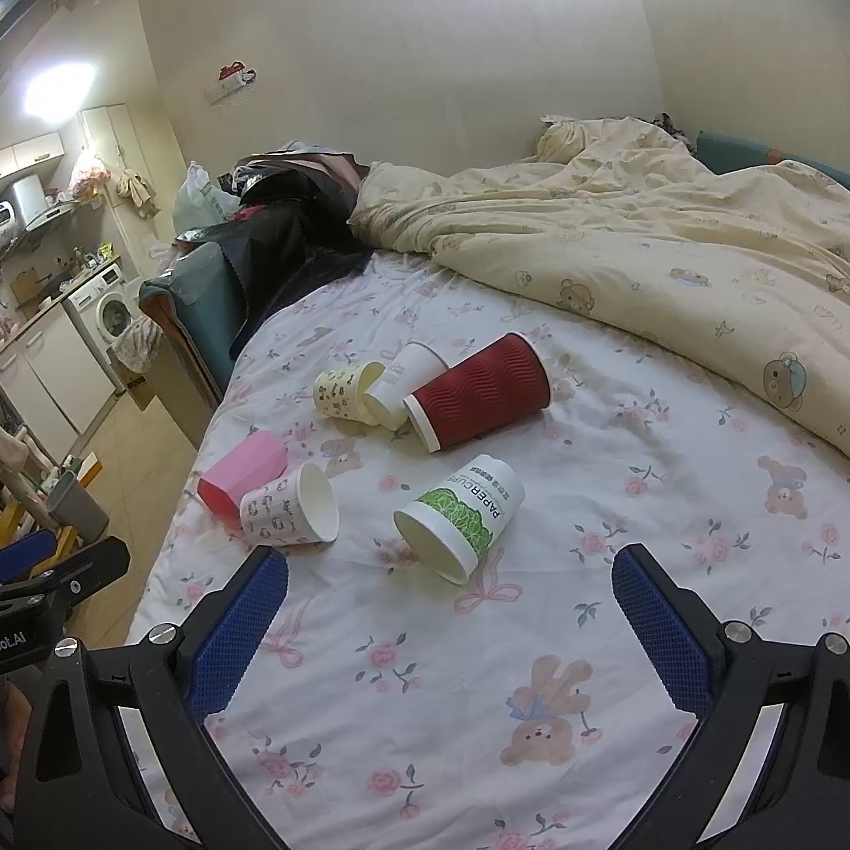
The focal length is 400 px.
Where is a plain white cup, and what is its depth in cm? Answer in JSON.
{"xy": [416, 364], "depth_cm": 41.0}
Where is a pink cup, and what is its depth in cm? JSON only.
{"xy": [256, 461], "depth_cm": 37.1}
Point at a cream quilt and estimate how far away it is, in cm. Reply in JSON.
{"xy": [765, 276], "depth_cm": 38.3}
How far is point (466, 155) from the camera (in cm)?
129.6
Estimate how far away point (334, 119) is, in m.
1.17
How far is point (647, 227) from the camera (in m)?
0.58
